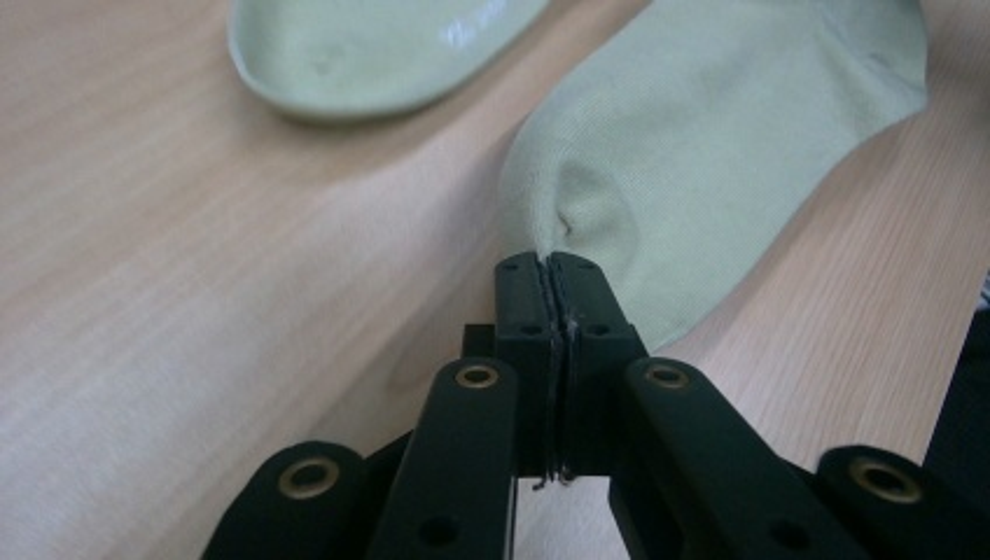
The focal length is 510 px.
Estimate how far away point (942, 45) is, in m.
0.238
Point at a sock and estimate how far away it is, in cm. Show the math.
Pixel: (335, 59)
Edges: (234, 59), (491, 59)
Span in pixels = 491 - 234 = 257 px
Actual span ≈ 8.3 cm
Distance = focal length * actual span / span in pixels = 510 * 8.3 / 257 = 16.5 cm
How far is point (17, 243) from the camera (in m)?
0.124
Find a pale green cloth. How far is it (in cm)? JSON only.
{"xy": [678, 145], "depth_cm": 14.4}
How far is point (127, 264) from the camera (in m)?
0.127
